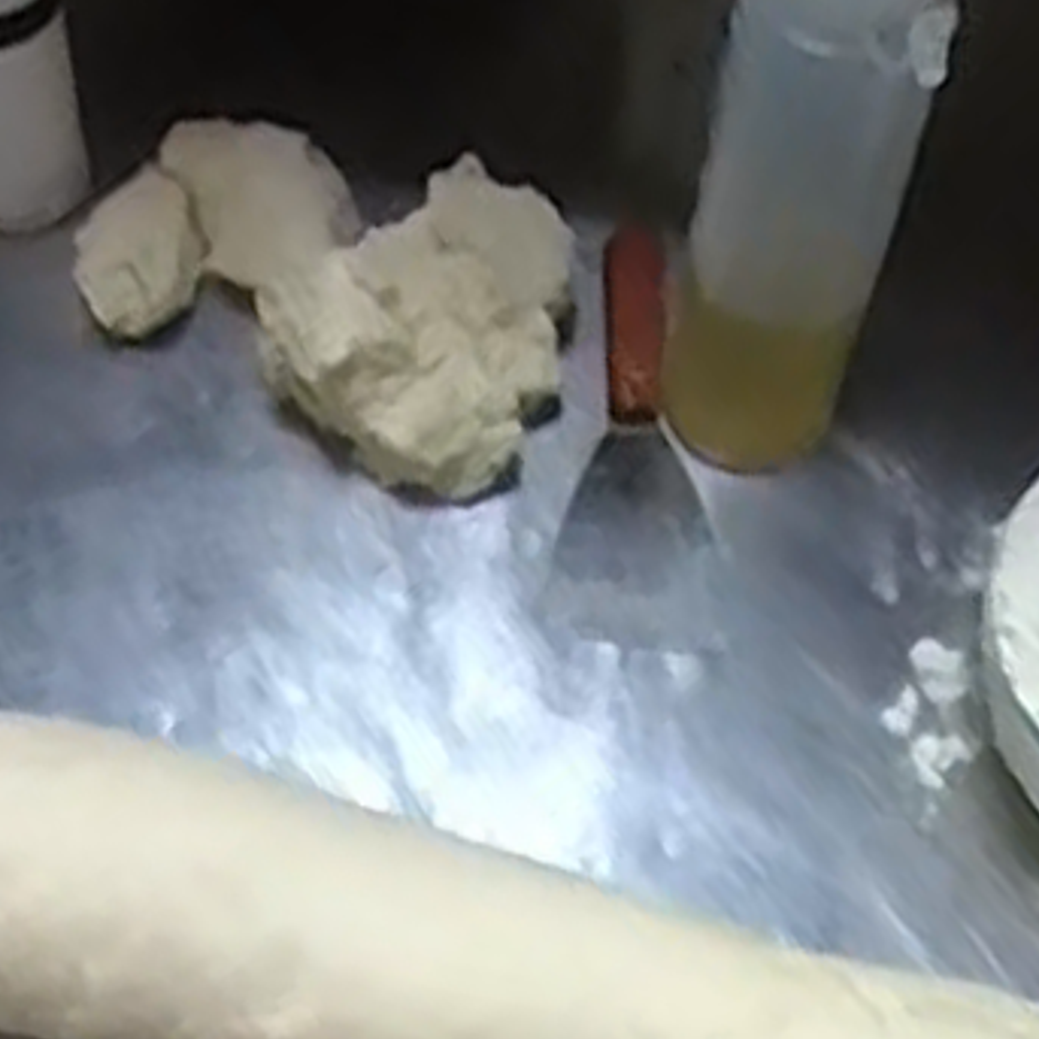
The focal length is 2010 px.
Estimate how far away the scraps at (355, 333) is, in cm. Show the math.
Edge pixels: (126, 181), (552, 407)
Actual size ≈ 19.8 cm
Size in the image = sqrt((552 - 126)^2 + (407 - 181)^2) = 482 px
Depth = focal length * actual size / size in the image = 2010 * 19.8 / 482 = 82.6 cm
